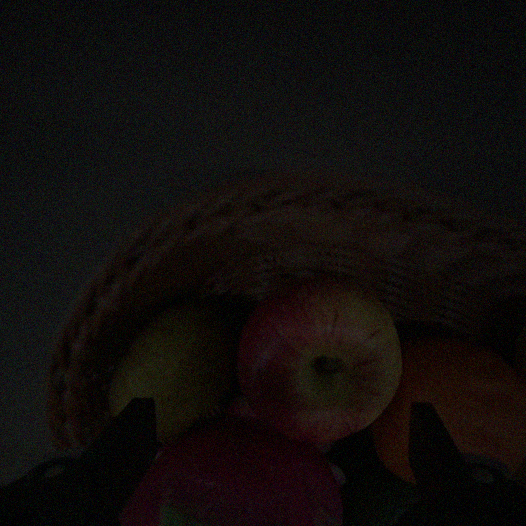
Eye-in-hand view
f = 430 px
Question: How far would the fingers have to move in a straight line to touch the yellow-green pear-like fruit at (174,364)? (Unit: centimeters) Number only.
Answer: 5.3

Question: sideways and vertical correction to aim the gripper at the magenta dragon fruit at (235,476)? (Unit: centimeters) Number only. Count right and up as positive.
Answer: [-2.0, -2.4]

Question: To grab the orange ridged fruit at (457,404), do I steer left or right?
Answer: right

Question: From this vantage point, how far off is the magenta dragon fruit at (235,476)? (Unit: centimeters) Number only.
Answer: 17.3

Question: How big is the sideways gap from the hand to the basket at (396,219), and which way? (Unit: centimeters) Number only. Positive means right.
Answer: +4.2

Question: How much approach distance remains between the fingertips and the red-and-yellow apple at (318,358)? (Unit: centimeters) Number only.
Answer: 1.0

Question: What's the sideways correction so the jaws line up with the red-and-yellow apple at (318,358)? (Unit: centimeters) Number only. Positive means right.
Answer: +1.4

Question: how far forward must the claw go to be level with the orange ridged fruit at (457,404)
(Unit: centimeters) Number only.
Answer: 2.2

